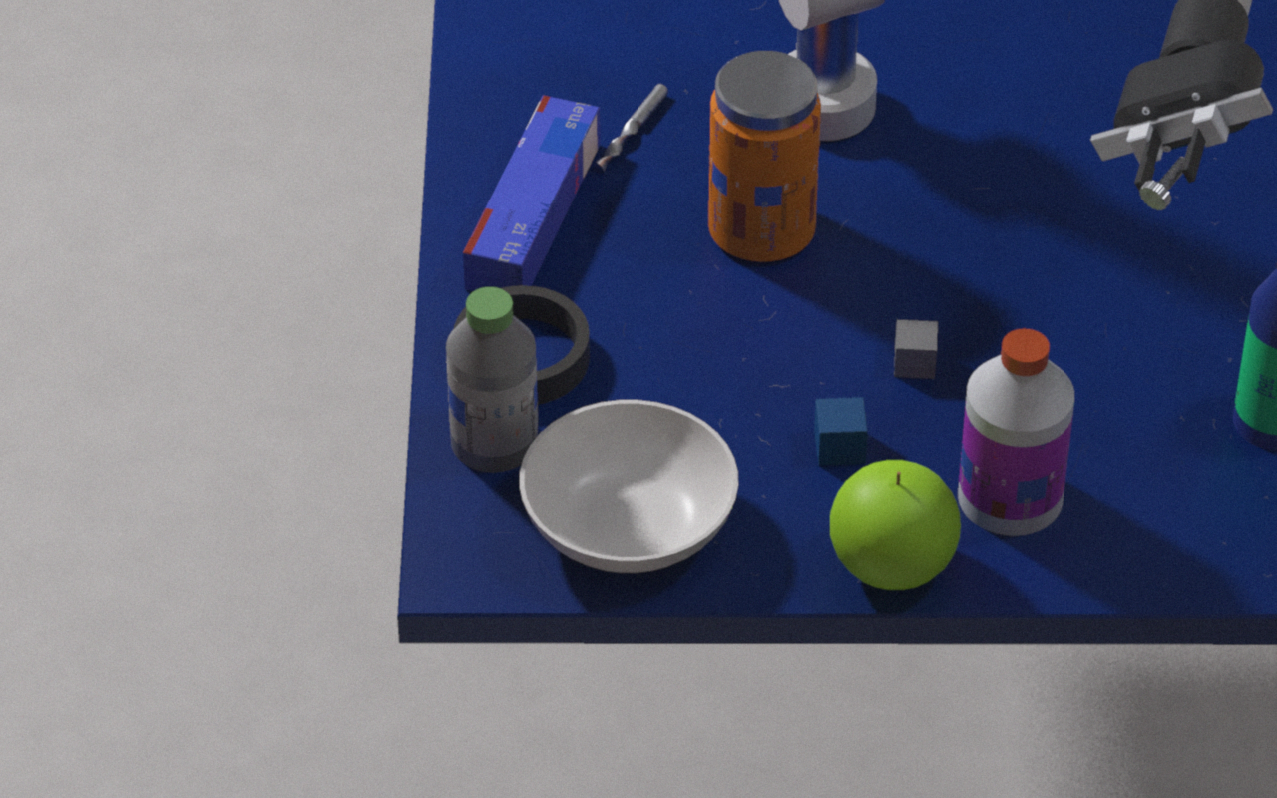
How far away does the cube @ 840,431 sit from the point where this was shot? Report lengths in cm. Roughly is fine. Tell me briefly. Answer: Roughly 255 cm.
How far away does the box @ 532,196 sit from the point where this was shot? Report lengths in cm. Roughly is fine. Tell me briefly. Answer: Roughly 271 cm.
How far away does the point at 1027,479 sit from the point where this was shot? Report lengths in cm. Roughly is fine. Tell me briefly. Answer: Roughly 249 cm.
